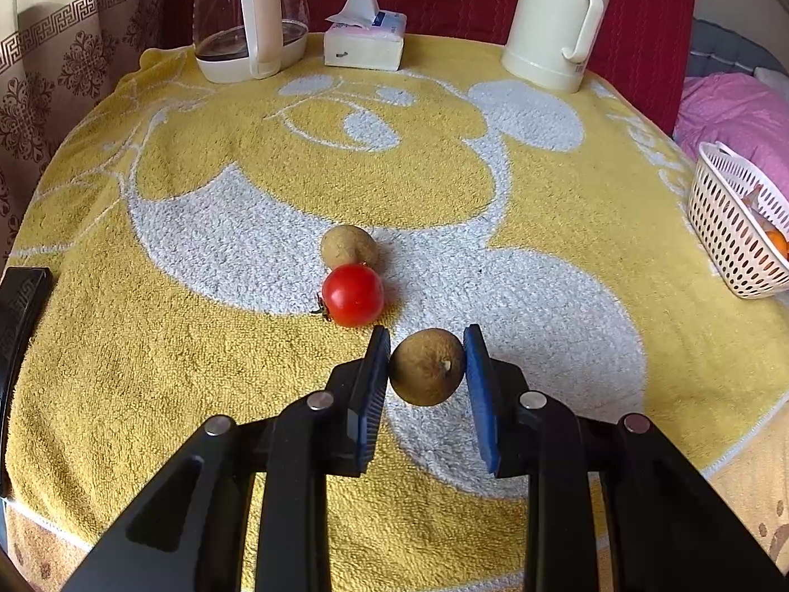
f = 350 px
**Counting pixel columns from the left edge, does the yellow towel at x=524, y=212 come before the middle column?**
No.

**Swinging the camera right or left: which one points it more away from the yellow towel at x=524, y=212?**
Left.

